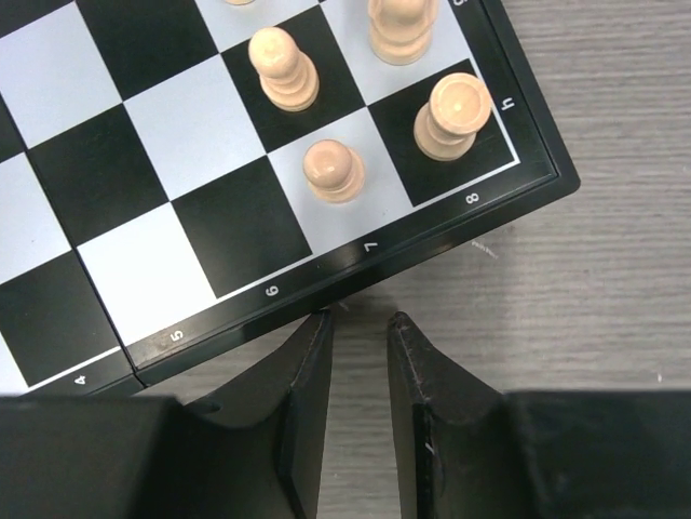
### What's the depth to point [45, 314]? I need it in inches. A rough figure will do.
6 inches

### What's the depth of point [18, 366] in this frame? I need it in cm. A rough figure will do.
15 centimeters

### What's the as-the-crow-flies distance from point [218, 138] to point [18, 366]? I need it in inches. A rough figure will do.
4 inches

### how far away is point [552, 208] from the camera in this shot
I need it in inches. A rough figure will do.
6 inches

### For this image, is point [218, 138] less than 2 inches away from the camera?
no

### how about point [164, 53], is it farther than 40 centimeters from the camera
no

